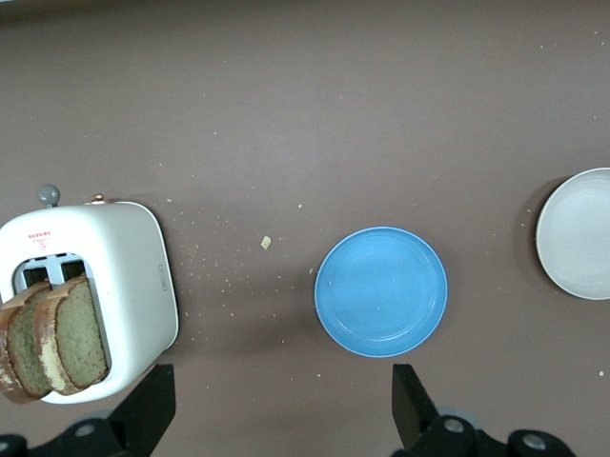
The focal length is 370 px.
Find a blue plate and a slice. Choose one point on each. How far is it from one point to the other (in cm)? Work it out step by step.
Blue plate: at (382, 280), depth ~ 56.5 cm
Slice: at (67, 328), depth ~ 35.4 cm
Offset in the image plane ~ 34.8 cm
Depth offset = 56.5 - 35.4 = 21.1 cm
Total distance = sqrt(offset in the image plane**2 + depth offset**2) = sqrt(34.8**2 + 21.1**2) = 40.7 cm
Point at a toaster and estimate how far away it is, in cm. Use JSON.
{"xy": [107, 240], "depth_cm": 40.7}
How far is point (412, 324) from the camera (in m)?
0.570
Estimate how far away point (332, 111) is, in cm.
54.6
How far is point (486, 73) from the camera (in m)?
0.544
